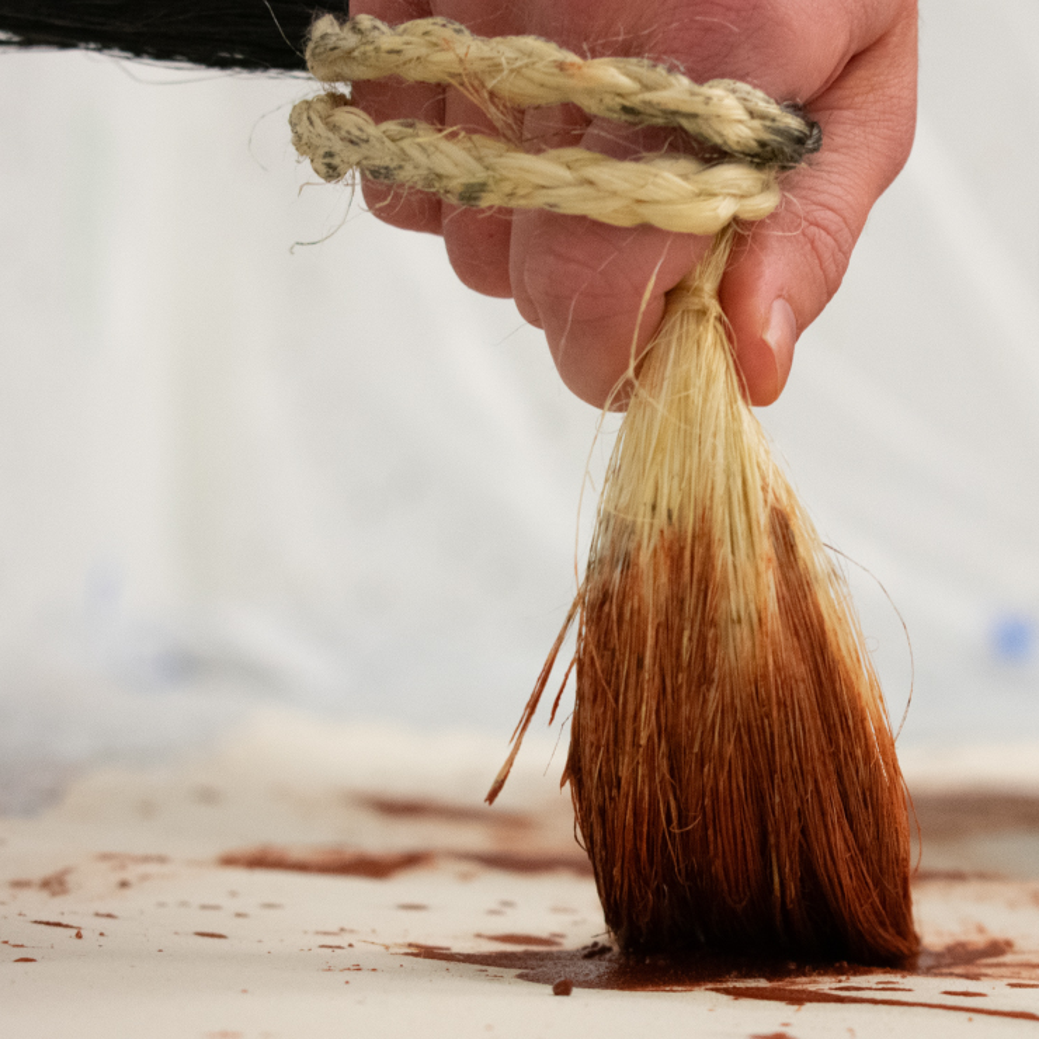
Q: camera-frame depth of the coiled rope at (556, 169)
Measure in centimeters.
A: 33.3 cm
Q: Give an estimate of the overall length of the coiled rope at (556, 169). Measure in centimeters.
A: 9.0 cm
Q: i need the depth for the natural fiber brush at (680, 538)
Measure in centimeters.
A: 35.1 cm
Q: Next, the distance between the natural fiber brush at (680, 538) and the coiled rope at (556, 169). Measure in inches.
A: 2.8 in
